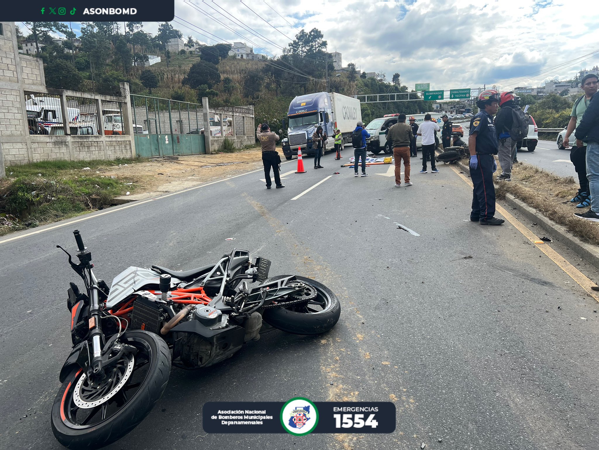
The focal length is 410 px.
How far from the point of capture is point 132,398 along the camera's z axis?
221 centimetres

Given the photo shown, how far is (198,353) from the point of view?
8.91ft

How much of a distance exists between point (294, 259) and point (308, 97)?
889 inches

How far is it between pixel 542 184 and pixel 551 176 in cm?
98

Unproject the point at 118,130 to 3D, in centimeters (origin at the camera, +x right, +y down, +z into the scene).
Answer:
(-944, -492, 2144)

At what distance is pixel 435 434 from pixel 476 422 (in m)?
0.28

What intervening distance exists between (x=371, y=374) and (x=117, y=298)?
1.87 meters

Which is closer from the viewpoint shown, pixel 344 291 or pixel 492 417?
pixel 492 417

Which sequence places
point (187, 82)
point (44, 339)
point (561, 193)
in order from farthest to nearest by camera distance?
point (187, 82) → point (561, 193) → point (44, 339)

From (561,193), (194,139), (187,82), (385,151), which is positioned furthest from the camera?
(187,82)

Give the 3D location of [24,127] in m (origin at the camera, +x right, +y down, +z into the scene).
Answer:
(-10.99, -3.90, 16.39)

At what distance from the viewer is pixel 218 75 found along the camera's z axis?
58.1m

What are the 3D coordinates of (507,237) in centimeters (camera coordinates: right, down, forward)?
(312, 18, 616)

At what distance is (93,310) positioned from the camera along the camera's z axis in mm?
2660

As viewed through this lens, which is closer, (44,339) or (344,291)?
(44,339)

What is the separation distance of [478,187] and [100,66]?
61914 millimetres

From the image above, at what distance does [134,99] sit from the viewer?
22.9 meters

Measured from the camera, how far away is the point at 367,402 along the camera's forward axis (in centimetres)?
262

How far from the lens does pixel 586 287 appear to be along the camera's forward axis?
14.0ft

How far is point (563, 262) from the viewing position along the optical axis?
16.4ft

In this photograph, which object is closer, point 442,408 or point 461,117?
point 442,408

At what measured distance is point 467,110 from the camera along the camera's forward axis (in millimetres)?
75500

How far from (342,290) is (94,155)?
18857 millimetres
